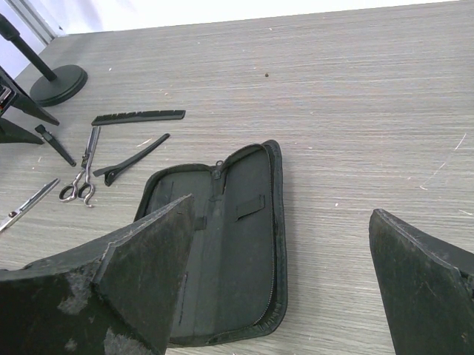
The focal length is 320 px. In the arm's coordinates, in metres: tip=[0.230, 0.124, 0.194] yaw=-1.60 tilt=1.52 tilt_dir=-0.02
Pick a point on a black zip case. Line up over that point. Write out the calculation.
Black zip case: at (232, 297)
Spot straight below the gripper: (324, 314)
Error right in the picture ~ -0.085 m
Error up in the picture ~ 0.016 m
Picture right, in the arm's axes = (cos(yaw), sin(yaw)) = (cos(-1.60), sin(-1.60)) = (-0.029, -1.000)
Picture up, in the arm's axes = (-sin(yaw), cos(yaw)) = (1.000, -0.029)
Move = error right * picture right + error up * picture up = -0.085 * (-0.029, -1.000) + 0.016 * (1.000, -0.029) = (0.018, 0.085) m
New position = tip + move = (0.230, 0.124) + (0.018, 0.085) = (0.248, 0.209) m
Distance to move = sqrt(0.018**2 + 0.085**2) = 0.087 m
Lined up before the move (within 0.02 m)? 0.087 >= 0.02, so no
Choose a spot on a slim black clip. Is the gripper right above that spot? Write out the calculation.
Slim black clip: at (112, 170)
Spot straight below the gripper: (324, 314)
Error right in the picture ~ -0.278 m
Error up in the picture ~ 0.197 m
Picture right, in the arm's axes = (cos(yaw), sin(yaw)) = (cos(-1.60), sin(-1.60)) = (-0.029, -1.000)
Picture up, in the arm's axes = (-sin(yaw), cos(yaw)) = (1.000, -0.029)
Move = error right * picture right + error up * picture up = -0.278 * (-0.029, -1.000) + 0.197 * (1.000, -0.029) = (0.205, 0.272) m
New position = tip + move = (0.230, 0.124) + (0.205, 0.272) = (0.435, 0.396) m
Distance to move = sqrt(0.205**2 + 0.272**2) = 0.341 m
Lined up (within 0.02 m)? 0.341 >= 0.02, so no
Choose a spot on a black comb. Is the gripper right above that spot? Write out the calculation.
Black comb: at (144, 116)
Spot straight below the gripper: (324, 314)
Error right in the picture ~ -0.266 m
Error up in the picture ~ 0.313 m
Picture right, in the arm's axes = (cos(yaw), sin(yaw)) = (cos(-1.60), sin(-1.60)) = (-0.029, -1.000)
Picture up, in the arm's axes = (-sin(yaw), cos(yaw)) = (1.000, -0.029)
Move = error right * picture right + error up * picture up = -0.266 * (-0.029, -1.000) + 0.313 * (1.000, -0.029) = (0.321, 0.257) m
New position = tip + move = (0.230, 0.124) + (0.321, 0.257) = (0.551, 0.381) m
Distance to move = sqrt(0.321**2 + 0.257**2) = 0.411 m
Lined up (within 0.02 m)? 0.411 >= 0.02, so no
